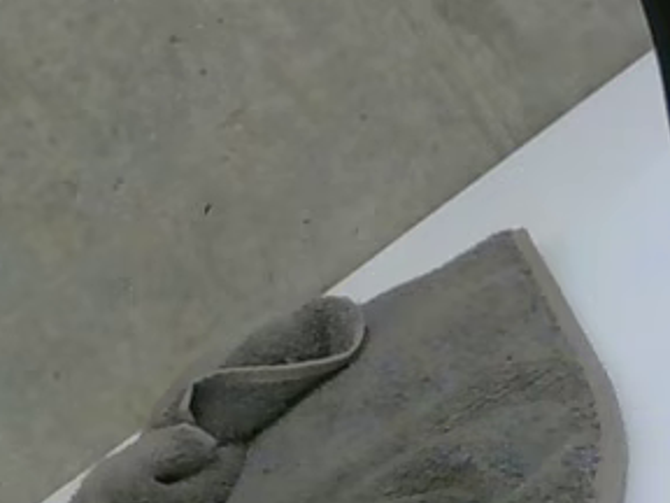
1. please estimate depth for the spot at (x=519, y=380)
I need it in metres.
About 0.378 metres.
2. What's the range from the camera to the spot at (x=217, y=490) (metres)?
About 0.438 metres.
3. the depth at the spot at (x=161, y=275) (metres)?
About 0.649 metres.
